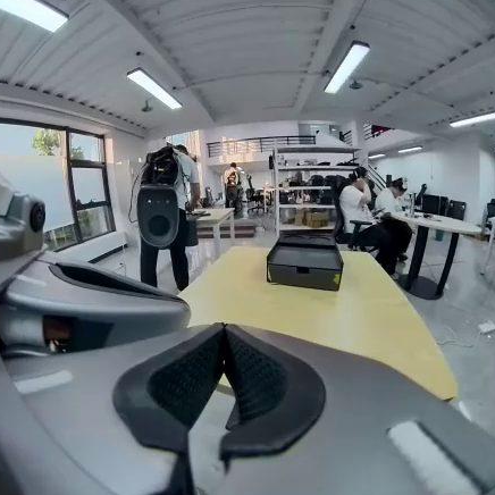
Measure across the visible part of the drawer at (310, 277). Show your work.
Physical size ≈ 58.7 cm
Edge pixels: (267, 274), (340, 280)
Apparent size = sqrt((340 - 267)^2 + (280 - 274)^2) = 73 px
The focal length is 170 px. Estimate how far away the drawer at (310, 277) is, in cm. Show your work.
Distance from the camera = focal length * physical size / apparent size = 170 * 58.7 / 73 = 136.7 cm
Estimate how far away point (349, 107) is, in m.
7.882
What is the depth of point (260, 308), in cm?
118.8
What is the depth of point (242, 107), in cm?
899.9
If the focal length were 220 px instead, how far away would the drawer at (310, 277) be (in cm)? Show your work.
Distance from the camera = focal length * physical size / apparent size = 220 * 58.7 / 73 = 176.9 cm
